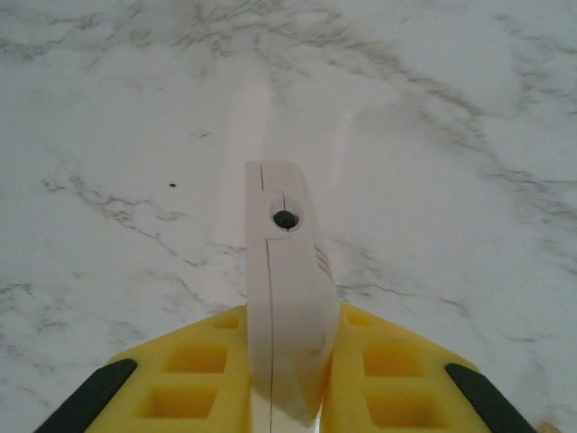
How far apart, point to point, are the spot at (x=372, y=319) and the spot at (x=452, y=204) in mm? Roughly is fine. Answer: 143
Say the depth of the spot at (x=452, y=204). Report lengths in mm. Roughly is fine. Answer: 199
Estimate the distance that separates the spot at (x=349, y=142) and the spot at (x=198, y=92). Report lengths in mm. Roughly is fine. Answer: 96
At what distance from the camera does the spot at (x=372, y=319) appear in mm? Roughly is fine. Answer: 81
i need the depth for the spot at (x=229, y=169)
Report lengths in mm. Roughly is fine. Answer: 213
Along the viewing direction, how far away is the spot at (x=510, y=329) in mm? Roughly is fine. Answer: 197
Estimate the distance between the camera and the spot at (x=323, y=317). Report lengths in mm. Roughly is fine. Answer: 63
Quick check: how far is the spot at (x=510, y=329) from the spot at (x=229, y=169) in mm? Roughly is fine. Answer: 186
